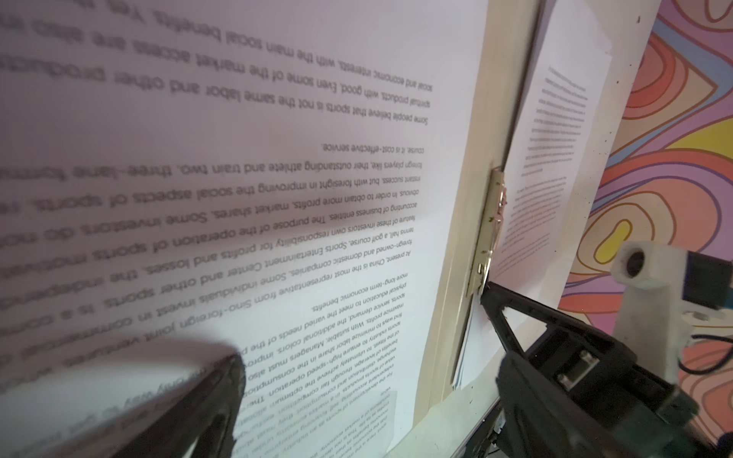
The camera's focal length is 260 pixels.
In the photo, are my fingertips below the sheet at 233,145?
Yes.
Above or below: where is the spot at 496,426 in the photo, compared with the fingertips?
Below.
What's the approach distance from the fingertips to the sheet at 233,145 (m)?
Roughly 0.015 m.
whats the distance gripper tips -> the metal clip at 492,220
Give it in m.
Roughly 0.141 m.
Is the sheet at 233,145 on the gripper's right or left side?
Left.
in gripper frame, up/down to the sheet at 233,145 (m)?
Up by 0.074 m.
